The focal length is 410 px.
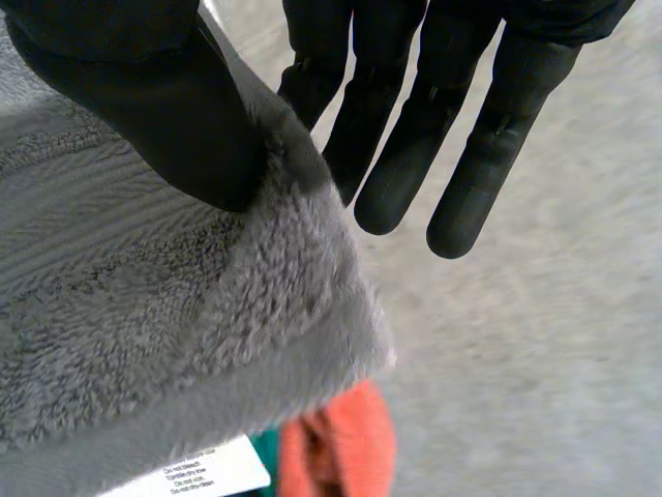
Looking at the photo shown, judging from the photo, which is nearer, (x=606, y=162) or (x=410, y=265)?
(x=606, y=162)

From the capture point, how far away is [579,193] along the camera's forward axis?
0.570 m

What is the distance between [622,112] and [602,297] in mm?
257

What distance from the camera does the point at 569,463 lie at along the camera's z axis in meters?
0.650

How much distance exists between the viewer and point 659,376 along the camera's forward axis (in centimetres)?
57.9

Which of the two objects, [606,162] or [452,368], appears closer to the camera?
[606,162]

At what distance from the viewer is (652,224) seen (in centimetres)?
54.6

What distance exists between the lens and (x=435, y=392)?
0.712 meters

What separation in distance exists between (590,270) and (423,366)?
30.2cm

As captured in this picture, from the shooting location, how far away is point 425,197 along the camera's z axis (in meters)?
0.650

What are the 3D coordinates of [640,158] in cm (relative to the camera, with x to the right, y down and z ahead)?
(41.6, -11.4, 53.6)

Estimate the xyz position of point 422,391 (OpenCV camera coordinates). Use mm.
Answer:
(169, 260, 722)

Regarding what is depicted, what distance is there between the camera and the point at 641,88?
52.0 cm

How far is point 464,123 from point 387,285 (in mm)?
288

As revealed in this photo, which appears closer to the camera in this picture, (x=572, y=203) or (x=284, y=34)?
(x=572, y=203)

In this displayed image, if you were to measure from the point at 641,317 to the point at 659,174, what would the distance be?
200 millimetres

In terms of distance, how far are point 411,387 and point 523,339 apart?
0.696 feet

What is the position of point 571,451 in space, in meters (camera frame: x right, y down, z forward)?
(0.391, 0.331, 0.646)

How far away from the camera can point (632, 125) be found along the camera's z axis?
53.2cm

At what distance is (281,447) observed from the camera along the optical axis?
1.072 ft

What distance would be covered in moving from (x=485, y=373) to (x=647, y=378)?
0.220m
